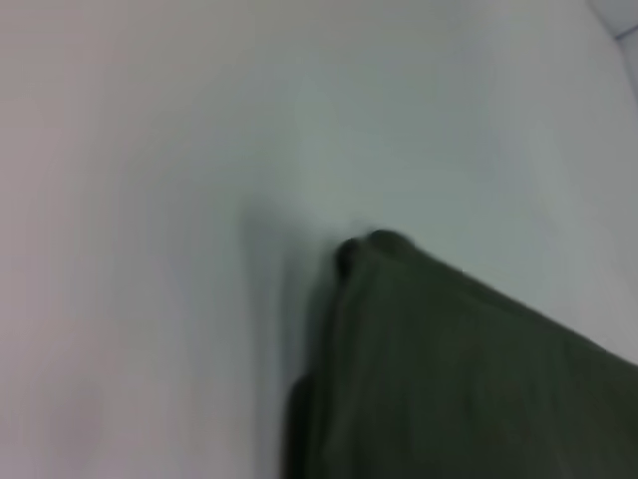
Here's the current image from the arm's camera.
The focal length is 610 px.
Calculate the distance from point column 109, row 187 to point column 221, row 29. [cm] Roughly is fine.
13 cm
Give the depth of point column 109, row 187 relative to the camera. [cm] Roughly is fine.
24 cm
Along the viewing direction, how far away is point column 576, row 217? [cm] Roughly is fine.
61 cm
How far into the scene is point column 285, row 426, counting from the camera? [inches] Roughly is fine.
10 in
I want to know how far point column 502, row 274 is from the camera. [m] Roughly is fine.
0.45 m
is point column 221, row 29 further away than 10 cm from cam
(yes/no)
yes
